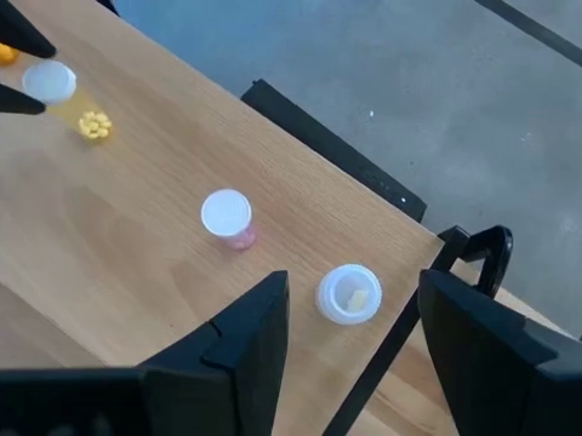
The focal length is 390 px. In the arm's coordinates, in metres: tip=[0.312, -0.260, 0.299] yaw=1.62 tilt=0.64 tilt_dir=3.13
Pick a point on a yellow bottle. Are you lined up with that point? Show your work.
Yellow bottle: at (50, 80)
Going straight down, the gripper lands at: (334, 308)
Gap right in the picture ≈ -0.163 m
Gap up in the picture ≈ 0.124 m
Picture right, in the arm's axes = (cos(yaw), sin(yaw)) = (cos(1.62), sin(1.62)) = (-0.049, 0.999)
Picture up, in the arm's axes = (-sin(yaw), cos(yaw)) = (-0.999, -0.049)
Move = gap right × picture right + gap up × picture up = -0.163 × (-0.049, 0.999) + 0.124 × (-0.999, -0.049) = (-0.116, -0.169) m
Target = tip + move = (0.312, -0.260) + (-0.116, -0.169) = (0.196, -0.429) m
Length of the move = √((-0.116)² + (-0.169)²) = 0.205 m
Lined up (within 0.02 m)? 0.205 ≥ 0.02, so no
